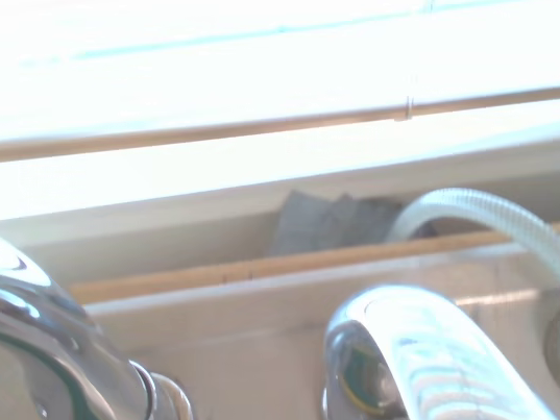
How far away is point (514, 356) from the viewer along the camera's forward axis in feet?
0.95

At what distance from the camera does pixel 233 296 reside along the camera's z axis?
29.5 cm

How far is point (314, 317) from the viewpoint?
29.6 cm

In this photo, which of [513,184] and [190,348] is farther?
[513,184]

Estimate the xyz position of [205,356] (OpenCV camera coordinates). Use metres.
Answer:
(-0.034, 0.067, 0.288)

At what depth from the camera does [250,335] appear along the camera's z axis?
0.29 m

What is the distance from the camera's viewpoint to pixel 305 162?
1.417 ft

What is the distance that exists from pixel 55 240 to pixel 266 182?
0.15 m

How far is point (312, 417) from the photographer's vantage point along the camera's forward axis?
275mm

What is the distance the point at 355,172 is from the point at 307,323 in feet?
0.56

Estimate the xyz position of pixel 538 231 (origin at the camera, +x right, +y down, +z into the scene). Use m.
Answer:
(0.111, 0.009, 0.266)

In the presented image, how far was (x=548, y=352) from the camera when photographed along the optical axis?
0.943 ft

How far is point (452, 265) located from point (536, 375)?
62 millimetres

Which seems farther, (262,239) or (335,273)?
(262,239)

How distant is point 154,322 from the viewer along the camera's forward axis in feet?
0.97

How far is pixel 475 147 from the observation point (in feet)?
1.43

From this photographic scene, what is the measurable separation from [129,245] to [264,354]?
0.20 meters

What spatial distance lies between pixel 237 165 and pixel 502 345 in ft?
0.69

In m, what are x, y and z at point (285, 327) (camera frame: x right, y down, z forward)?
(0.002, 0.055, 0.294)

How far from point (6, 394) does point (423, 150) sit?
0.968 feet
